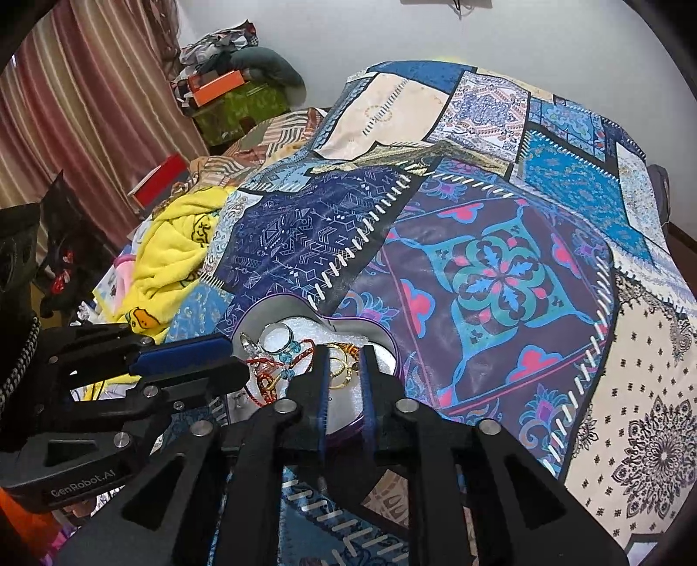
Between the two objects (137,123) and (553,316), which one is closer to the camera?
(553,316)

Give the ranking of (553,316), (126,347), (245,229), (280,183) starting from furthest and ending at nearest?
(280,183), (245,229), (553,316), (126,347)

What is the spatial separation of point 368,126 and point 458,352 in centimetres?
43.2

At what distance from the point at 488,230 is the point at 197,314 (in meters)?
0.33

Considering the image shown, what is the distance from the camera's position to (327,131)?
1.439 ft

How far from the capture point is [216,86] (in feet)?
3.26

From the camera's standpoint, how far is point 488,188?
204mm

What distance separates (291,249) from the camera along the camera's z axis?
0.22 m

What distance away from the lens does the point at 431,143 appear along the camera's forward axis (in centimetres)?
38.8

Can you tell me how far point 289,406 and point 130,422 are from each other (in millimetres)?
65

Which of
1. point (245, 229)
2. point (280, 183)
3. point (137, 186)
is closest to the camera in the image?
point (245, 229)

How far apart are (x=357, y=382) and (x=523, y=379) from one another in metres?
0.11

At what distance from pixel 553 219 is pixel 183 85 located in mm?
1858

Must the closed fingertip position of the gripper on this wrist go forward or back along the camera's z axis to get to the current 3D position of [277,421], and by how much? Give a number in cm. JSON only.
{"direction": "back", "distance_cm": 6.0}

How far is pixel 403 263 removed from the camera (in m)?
0.19

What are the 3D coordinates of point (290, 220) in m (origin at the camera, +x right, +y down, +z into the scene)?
(-0.044, -0.060, 0.234)

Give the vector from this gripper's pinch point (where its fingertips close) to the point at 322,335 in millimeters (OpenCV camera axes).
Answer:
(-11, -9, 27)

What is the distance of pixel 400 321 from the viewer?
0.17 metres

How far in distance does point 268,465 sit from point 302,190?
0.29m

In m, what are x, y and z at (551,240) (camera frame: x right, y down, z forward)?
(0.166, -0.037, 0.160)

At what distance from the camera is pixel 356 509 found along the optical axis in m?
0.11

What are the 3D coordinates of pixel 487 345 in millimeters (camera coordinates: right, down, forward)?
(93, 36, 149)

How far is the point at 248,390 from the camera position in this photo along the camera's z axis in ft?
0.45

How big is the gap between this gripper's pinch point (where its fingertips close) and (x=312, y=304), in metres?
0.07

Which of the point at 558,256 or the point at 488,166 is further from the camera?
the point at 488,166

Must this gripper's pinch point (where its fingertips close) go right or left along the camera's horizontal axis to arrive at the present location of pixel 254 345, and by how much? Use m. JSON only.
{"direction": "left", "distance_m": 0.052}
